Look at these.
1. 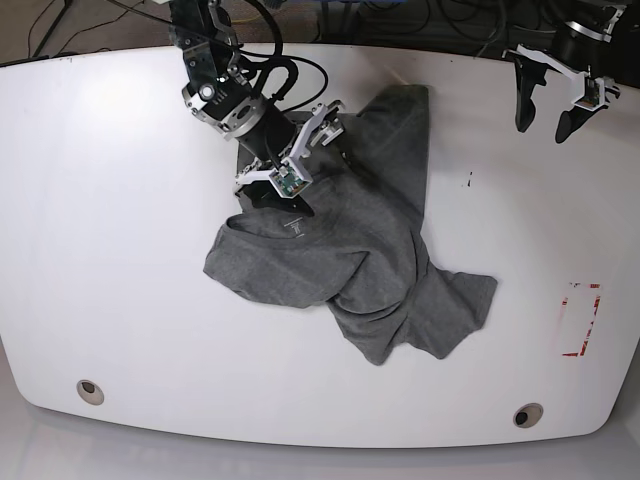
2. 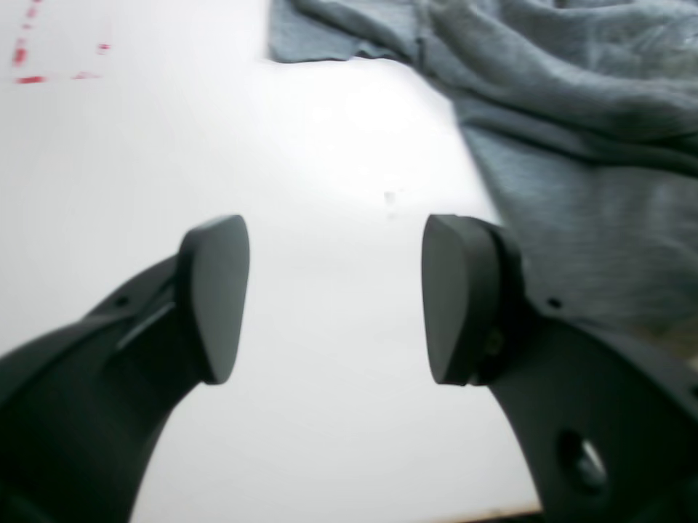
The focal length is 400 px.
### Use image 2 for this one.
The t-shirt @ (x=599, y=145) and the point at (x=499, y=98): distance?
~3.0 in

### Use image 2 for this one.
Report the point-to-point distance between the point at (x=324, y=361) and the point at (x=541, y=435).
~6.2 in

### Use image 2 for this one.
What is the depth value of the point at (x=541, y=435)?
~3.0 in

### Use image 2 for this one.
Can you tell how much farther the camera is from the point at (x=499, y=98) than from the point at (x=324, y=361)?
~2.9 in

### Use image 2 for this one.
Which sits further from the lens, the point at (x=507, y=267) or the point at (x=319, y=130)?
the point at (x=319, y=130)

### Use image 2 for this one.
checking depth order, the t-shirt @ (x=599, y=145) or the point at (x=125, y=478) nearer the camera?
the point at (x=125, y=478)

